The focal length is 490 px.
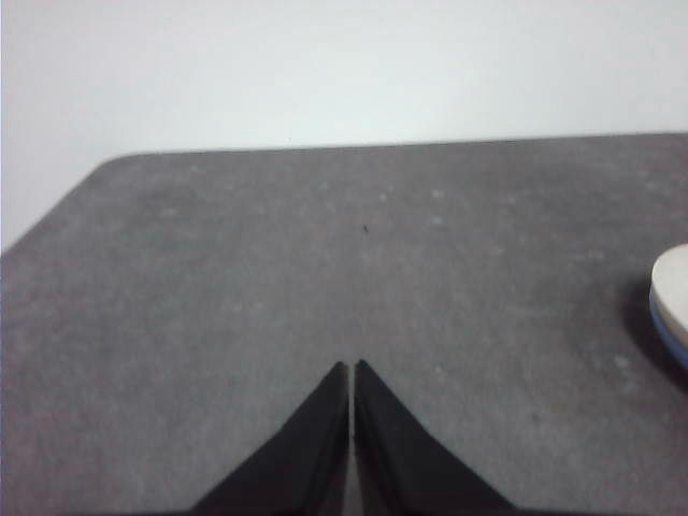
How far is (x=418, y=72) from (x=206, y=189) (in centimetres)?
33.8

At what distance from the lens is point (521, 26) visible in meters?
0.670

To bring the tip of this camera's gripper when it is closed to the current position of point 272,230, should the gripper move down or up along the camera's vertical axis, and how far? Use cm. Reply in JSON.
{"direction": "up", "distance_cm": 5.8}

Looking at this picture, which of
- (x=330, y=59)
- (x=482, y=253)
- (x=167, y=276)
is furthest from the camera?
(x=330, y=59)

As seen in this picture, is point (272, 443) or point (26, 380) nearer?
point (272, 443)

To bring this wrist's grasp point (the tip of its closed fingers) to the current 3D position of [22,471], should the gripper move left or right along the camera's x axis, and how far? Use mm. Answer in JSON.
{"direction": "left", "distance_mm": 173}

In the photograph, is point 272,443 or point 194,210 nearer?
point 272,443

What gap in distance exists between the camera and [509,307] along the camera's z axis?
37.3cm

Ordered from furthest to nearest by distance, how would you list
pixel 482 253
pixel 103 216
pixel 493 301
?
pixel 103 216 → pixel 482 253 → pixel 493 301

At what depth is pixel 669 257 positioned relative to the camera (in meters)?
0.353

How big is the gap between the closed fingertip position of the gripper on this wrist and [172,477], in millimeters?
178

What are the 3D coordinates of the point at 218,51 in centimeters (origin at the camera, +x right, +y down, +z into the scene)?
(-17.7, -27.6, 65.1)

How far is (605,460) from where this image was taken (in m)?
0.256

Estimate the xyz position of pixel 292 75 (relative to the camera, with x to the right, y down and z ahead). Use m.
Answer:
(-0.082, -0.253, 0.675)

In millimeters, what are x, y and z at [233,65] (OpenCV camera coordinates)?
(-159, -261, 661)

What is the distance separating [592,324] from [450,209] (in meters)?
0.214

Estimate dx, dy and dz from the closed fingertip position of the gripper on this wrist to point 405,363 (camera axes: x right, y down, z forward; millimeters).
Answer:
(34, 40, 197)

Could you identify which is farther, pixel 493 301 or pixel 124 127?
pixel 124 127

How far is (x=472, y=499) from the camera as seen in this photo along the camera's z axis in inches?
2.69

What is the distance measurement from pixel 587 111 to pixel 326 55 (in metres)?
0.403

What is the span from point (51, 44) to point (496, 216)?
1.949 ft

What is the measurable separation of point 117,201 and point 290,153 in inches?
9.69

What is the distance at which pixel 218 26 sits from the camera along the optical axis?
637 mm

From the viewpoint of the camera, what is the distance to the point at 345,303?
1.247 feet

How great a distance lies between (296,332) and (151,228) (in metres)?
0.236

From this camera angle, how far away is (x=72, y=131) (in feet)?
2.228

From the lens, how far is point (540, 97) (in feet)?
2.376
